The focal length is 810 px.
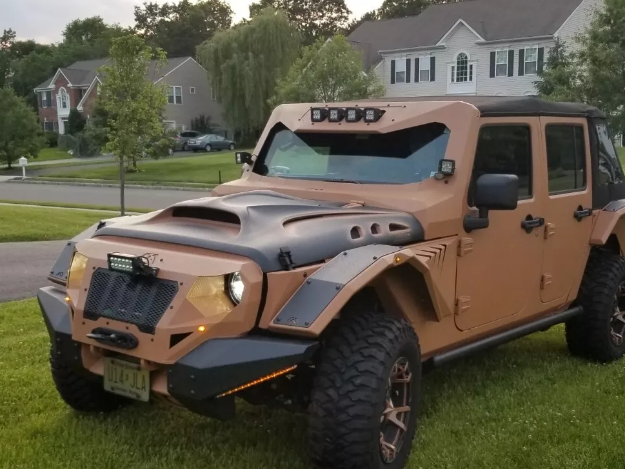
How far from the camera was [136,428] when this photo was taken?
184 inches

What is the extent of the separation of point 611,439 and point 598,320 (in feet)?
5.12

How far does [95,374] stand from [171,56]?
78454 millimetres

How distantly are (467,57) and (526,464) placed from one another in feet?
143

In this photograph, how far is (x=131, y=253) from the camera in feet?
12.7

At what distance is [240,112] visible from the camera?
47.7m

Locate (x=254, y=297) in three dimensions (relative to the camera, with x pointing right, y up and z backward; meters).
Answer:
(-0.26, -0.28, -3.61)

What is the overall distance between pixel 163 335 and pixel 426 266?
139 cm

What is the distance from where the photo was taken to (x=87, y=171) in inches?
1476

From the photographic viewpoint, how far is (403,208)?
452 centimetres

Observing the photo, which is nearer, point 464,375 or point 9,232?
point 464,375

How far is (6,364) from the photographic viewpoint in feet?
19.4

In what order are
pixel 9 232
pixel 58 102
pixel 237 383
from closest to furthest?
pixel 237 383 < pixel 9 232 < pixel 58 102

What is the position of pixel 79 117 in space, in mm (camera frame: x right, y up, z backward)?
(-15823, 7917, -56063)

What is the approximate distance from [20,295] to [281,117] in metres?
4.40

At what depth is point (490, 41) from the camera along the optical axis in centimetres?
4425

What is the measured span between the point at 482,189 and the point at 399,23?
48333 millimetres

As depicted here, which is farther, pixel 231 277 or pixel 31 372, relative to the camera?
pixel 31 372

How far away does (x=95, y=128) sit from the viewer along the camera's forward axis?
42.2m

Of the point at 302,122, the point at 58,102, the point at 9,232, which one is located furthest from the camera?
the point at 58,102

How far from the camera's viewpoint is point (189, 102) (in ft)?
201

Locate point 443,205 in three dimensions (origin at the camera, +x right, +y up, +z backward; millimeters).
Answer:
(742, 163, -4546)
